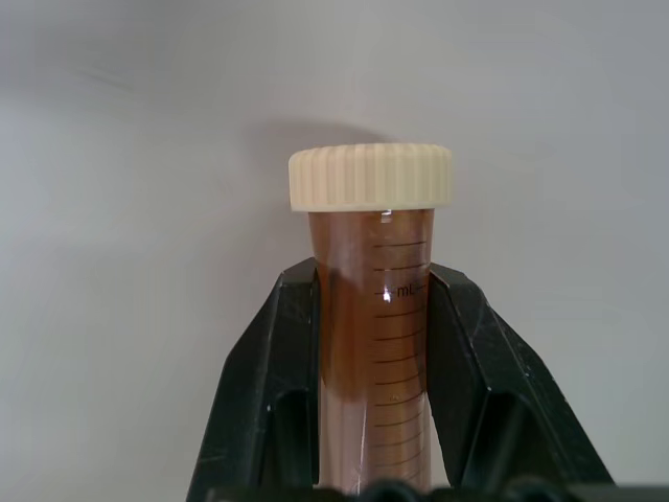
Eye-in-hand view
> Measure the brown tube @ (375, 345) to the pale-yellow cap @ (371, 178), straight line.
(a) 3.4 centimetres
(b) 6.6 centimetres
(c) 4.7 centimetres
a
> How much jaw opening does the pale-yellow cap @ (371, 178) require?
1.3 centimetres
